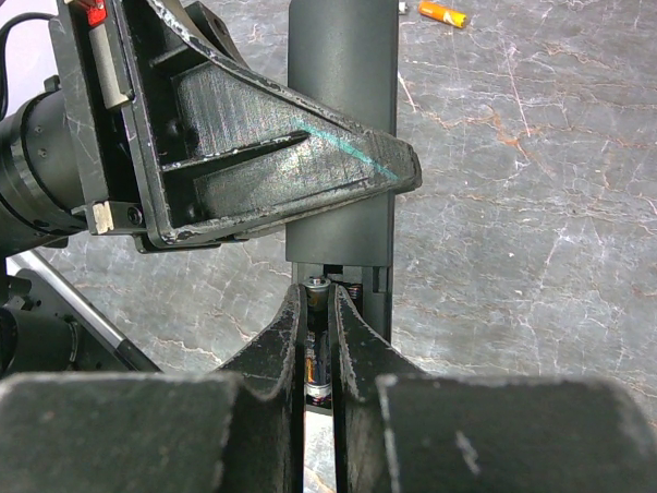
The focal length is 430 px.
farther from camera (point (458,449) vs point (177,63)): point (177,63)
the remote control near (343,113) z-depth: 14 cm
point (645,266) distance from viewpoint: 27 cm
point (452,296) distance from lens: 30 cm
the remote control near (343,113) to point (362,15) straight line: 3 cm
